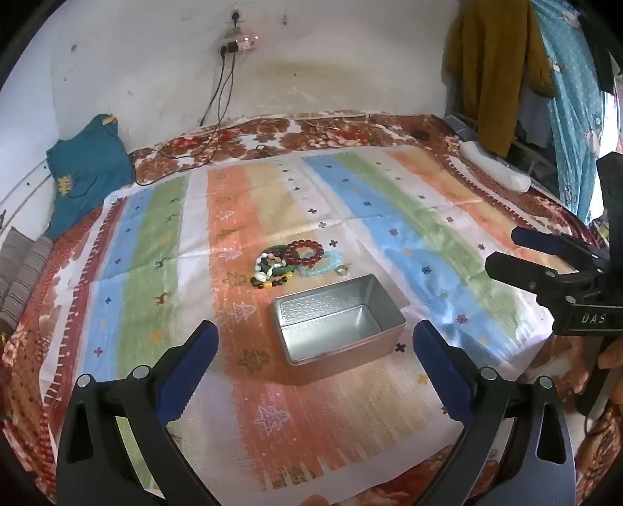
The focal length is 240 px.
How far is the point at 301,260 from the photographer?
424 millimetres

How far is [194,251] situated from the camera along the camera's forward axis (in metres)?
0.424

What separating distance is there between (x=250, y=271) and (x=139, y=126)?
97.4cm

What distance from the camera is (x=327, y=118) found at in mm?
965

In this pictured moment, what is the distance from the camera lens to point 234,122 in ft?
2.932

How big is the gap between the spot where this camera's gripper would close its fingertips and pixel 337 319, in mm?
211

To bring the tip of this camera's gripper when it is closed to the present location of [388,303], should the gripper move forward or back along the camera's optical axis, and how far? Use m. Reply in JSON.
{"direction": "forward", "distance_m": 0.160}

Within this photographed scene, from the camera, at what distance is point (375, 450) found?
191 mm

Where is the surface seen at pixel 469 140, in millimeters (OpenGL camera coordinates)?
(800, 607, -949)

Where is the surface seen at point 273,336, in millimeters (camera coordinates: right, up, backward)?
(-57, -110, -313)

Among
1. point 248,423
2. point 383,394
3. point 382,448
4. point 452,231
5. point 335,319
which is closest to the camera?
point 382,448

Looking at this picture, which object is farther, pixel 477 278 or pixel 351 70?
pixel 351 70

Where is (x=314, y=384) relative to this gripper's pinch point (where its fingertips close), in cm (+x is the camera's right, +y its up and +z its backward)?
(-0.1, -12.3, -13.4)

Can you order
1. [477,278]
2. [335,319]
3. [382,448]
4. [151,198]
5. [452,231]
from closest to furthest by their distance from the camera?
[382,448] → [335,319] → [477,278] → [452,231] → [151,198]

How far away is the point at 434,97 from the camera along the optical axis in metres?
1.036

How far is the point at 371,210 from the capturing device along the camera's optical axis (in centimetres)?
54.3

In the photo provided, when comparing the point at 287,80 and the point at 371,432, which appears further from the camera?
the point at 287,80

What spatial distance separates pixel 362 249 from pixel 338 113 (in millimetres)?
876

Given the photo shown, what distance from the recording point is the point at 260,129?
0.885 m

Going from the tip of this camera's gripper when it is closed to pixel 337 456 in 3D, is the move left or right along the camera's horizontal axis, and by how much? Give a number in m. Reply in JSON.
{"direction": "right", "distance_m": 0.024}

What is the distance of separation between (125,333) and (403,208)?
64.6 cm

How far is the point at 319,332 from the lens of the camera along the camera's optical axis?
31.7cm

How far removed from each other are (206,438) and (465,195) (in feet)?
2.867

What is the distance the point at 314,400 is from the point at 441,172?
0.853m

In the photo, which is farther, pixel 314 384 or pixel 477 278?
pixel 477 278

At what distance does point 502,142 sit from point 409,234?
2.730 ft

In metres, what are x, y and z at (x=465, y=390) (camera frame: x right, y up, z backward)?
(0.049, -0.044, -0.058)
